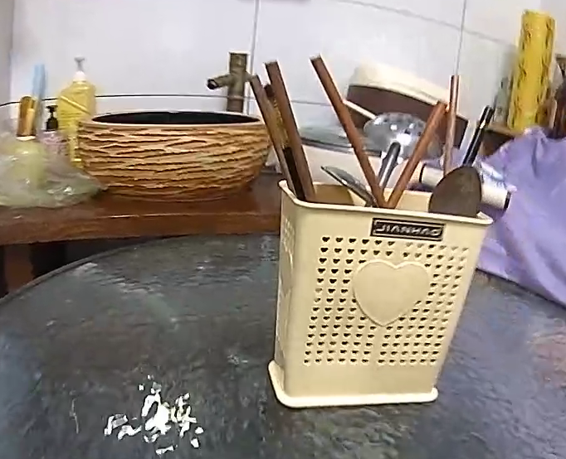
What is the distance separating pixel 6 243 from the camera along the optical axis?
0.773 m

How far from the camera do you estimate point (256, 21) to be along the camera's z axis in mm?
1235

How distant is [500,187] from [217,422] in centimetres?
79.7

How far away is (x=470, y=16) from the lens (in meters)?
1.374

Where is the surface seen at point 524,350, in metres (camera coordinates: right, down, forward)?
(0.267, 0.119, 0.503)

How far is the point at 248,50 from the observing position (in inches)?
49.29

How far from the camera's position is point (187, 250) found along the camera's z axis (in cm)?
68.2

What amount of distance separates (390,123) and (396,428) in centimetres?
24.1

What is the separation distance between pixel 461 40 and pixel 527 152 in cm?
41.3

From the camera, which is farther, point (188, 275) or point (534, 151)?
point (534, 151)

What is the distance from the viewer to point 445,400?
0.394m

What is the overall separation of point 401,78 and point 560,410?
931mm

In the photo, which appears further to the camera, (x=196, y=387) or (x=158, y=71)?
(x=158, y=71)

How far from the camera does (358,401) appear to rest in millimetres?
375

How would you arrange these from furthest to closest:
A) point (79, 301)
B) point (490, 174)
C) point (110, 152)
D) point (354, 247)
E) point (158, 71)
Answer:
point (158, 71)
point (490, 174)
point (110, 152)
point (79, 301)
point (354, 247)

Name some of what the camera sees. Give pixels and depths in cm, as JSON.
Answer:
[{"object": "cream perforated utensil holder", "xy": [379, 311], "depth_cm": 35.1}, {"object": "woven basin", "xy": [177, 152], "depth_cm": 85.1}]

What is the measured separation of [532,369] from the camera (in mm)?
462

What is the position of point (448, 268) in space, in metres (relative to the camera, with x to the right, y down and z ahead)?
(0.118, 0.024, 0.351)
